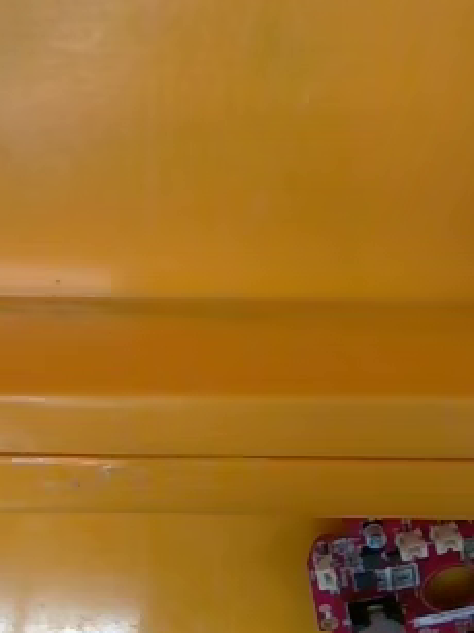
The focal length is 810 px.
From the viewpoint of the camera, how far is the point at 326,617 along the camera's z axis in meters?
0.263

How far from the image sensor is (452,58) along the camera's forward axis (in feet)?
0.746

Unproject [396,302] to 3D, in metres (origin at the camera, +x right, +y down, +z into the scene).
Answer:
(0.047, -0.004, 0.245)

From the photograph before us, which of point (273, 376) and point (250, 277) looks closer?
point (273, 376)

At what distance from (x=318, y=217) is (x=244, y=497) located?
3.47 inches

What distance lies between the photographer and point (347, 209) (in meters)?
0.237

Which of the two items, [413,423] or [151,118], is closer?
[413,423]

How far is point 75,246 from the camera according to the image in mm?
235

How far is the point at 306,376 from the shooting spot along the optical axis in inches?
7.73

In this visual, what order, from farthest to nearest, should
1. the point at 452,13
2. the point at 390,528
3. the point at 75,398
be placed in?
the point at 390,528
the point at 452,13
the point at 75,398

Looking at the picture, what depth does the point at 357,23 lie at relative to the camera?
22.3 cm

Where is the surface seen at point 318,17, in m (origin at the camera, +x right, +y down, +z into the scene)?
(0.022, -0.080, 0.222)

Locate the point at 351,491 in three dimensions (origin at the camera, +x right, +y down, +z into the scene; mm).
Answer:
(27, 41, 191)

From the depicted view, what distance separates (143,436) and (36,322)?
5.9 centimetres

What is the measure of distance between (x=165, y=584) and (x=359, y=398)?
0.120m

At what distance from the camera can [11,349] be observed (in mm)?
207

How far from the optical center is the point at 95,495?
0.188 m

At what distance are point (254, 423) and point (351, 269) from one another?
75 mm

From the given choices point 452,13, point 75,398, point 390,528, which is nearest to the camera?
point 75,398

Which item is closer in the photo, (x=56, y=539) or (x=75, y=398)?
(x=75, y=398)

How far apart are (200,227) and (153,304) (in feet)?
0.086

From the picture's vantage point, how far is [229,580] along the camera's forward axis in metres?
0.268

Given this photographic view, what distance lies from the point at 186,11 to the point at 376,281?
9.3 centimetres
